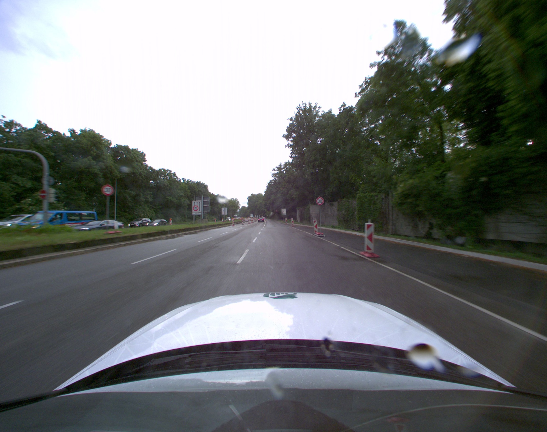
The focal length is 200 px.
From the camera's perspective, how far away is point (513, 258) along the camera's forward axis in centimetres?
631

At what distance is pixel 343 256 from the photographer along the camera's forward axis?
7.57 metres

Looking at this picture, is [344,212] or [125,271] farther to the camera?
[344,212]

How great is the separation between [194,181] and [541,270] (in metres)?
79.0

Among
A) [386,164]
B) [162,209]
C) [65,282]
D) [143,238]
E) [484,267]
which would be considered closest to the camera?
[65,282]

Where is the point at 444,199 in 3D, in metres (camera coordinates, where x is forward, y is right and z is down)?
(9.78, 7.97, -0.73)

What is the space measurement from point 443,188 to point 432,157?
3.30 meters

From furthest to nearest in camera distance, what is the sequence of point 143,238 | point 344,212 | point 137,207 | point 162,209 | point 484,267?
point 162,209 > point 137,207 > point 344,212 > point 143,238 > point 484,267

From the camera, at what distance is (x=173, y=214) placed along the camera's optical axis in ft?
189

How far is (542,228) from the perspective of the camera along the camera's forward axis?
7.67 meters

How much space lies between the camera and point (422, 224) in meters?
15.6

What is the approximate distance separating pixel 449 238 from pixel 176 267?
1193cm

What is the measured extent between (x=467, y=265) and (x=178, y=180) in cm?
6458

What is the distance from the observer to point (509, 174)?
7613 mm

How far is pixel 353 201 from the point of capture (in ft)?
82.8

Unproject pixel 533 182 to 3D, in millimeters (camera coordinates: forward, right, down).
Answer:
(7045, 8822, -1081)

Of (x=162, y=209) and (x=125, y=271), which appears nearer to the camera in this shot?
(x=125, y=271)

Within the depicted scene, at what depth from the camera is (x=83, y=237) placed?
33.5ft

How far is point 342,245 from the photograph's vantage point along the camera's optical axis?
10.6 m

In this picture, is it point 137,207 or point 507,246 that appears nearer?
point 507,246

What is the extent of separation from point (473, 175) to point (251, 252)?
30.1 feet

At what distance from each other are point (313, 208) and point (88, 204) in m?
38.7

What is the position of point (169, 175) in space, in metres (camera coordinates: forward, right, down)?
(57.11, -29.95, -10.85)
